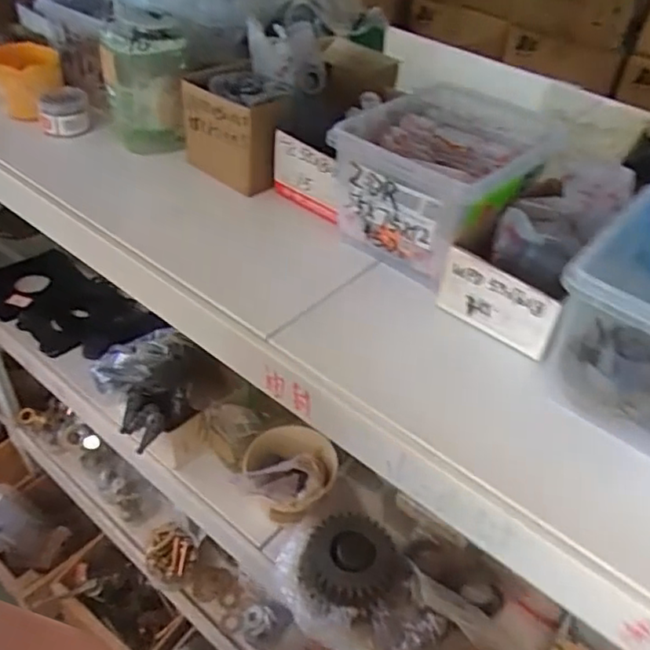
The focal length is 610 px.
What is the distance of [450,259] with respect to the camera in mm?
523

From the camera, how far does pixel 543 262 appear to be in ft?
1.760

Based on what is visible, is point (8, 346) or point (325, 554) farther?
point (8, 346)

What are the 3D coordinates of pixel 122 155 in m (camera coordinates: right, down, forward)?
(-0.237, -0.198, 0.717)

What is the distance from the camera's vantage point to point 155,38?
626 mm

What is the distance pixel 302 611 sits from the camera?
0.656m

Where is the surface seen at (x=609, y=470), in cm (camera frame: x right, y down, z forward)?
(22.3, 11.4, 48.2)

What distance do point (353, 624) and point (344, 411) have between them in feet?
1.034

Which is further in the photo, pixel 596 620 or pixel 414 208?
pixel 414 208

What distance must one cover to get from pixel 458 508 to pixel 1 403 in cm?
102.3

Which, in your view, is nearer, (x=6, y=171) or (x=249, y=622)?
(x=6, y=171)

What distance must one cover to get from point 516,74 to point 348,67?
43.4cm

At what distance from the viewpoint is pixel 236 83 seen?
0.639 metres

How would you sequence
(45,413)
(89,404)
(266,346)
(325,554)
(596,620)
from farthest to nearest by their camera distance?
(45,413) → (89,404) → (325,554) → (266,346) → (596,620)

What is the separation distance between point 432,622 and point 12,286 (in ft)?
2.624

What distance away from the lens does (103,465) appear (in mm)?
1117

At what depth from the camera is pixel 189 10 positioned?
699mm

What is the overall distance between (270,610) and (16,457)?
705 mm

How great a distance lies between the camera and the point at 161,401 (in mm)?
791

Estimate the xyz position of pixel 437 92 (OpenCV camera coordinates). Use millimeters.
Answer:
(123, -255, 672)

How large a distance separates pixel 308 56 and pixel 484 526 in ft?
1.587

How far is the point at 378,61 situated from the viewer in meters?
0.752

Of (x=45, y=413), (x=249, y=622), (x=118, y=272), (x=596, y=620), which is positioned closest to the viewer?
(x=596, y=620)
